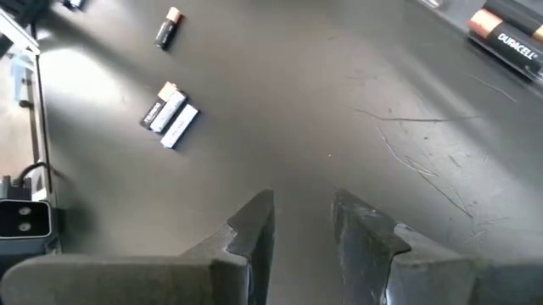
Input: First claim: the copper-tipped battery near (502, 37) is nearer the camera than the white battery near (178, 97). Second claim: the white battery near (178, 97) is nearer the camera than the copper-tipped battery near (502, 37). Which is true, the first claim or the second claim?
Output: The first claim
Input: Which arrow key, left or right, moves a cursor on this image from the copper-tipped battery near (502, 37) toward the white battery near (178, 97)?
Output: Left
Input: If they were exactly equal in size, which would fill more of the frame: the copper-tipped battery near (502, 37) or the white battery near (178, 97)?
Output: The copper-tipped battery
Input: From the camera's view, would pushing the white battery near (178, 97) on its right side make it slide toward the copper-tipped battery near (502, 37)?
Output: No
